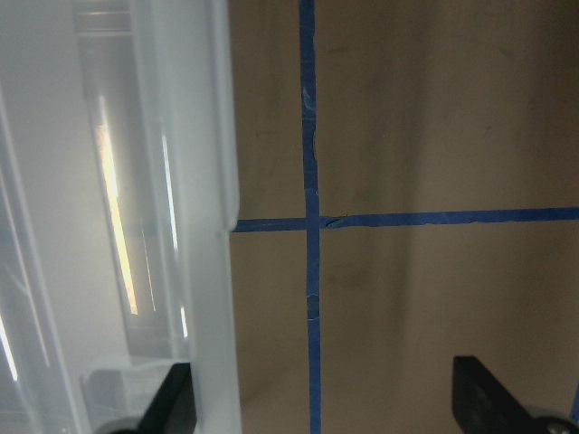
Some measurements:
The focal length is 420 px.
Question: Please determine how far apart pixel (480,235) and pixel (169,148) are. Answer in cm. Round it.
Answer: 24 cm

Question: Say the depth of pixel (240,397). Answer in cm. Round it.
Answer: 37 cm

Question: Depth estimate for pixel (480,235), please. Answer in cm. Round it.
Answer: 32 cm

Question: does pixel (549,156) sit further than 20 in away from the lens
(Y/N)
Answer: N

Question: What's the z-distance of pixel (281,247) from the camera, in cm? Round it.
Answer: 32 cm

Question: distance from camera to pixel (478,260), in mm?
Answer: 325 mm

